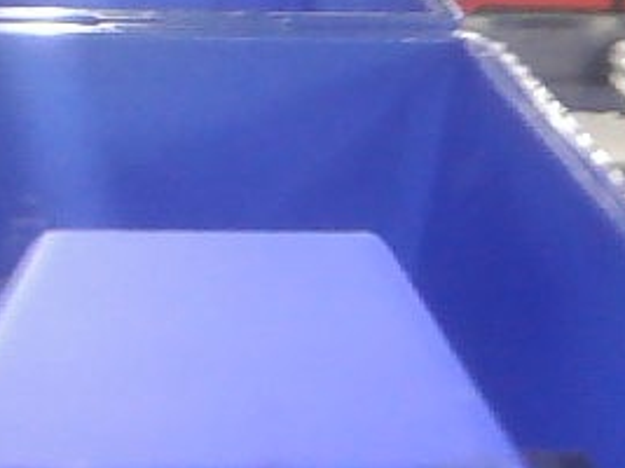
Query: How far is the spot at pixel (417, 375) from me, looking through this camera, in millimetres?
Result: 93
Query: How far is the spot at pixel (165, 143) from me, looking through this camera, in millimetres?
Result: 704
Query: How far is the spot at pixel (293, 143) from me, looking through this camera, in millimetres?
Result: 721
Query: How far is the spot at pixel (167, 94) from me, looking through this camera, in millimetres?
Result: 691
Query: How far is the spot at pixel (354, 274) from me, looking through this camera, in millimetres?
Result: 115
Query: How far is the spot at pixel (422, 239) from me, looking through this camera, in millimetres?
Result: 758
